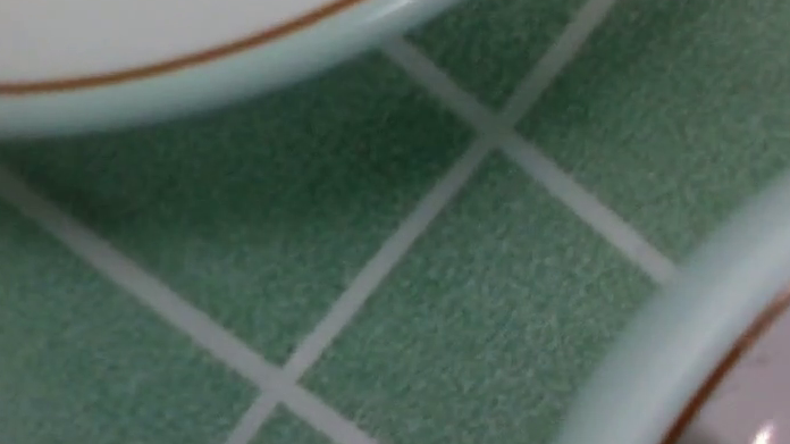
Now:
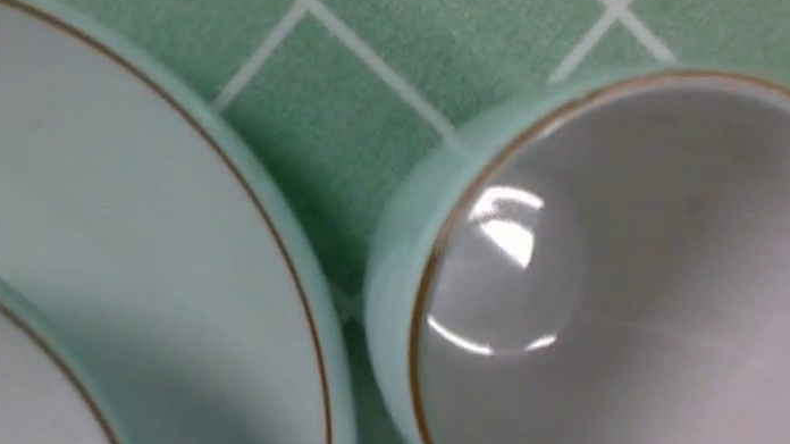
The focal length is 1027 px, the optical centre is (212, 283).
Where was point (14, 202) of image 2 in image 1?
out of view
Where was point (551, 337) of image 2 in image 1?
out of view
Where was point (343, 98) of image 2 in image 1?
out of view
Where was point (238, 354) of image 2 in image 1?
out of view
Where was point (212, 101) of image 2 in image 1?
out of view
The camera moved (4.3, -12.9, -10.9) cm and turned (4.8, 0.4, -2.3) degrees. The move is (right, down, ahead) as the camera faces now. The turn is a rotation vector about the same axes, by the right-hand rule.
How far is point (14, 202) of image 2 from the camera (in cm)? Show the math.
Match in image 1: out of view, so can't triangulate
Depth ≈ 19.4 cm
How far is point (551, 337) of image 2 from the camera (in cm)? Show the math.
Match in image 1: out of view, so can't triangulate
Depth ≈ 20.9 cm
